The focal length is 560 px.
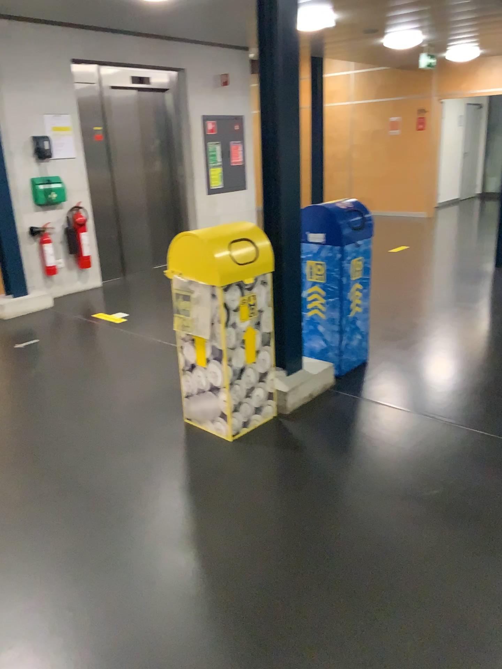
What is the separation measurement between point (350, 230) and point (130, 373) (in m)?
1.71

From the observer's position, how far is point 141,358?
400 centimetres

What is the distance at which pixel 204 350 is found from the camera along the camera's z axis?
111 inches

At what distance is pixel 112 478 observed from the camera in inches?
101

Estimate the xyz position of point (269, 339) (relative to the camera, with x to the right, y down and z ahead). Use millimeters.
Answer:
(104, 67, 2984)

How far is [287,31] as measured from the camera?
284 centimetres

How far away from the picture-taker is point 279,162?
9.84ft

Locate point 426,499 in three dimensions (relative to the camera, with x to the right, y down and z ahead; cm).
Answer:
(73, 72, 231)

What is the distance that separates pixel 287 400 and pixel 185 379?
60 centimetres

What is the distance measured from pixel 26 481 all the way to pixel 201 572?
106 centimetres

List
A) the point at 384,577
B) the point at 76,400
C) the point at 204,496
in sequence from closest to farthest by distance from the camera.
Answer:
the point at 384,577, the point at 204,496, the point at 76,400

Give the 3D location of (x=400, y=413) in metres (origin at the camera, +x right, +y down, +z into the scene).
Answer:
(0.82, 0.47, 3.04)

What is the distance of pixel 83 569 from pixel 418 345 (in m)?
2.79

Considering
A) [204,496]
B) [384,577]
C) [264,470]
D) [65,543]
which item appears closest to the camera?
[384,577]

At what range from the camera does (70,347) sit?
426 centimetres

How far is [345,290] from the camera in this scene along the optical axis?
11.3ft

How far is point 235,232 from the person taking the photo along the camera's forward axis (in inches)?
107

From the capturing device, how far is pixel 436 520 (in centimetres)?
219

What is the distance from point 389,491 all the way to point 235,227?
1399 mm

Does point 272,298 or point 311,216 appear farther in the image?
point 311,216

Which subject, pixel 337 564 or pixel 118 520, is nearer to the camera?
pixel 337 564

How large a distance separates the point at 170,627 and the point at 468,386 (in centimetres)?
228
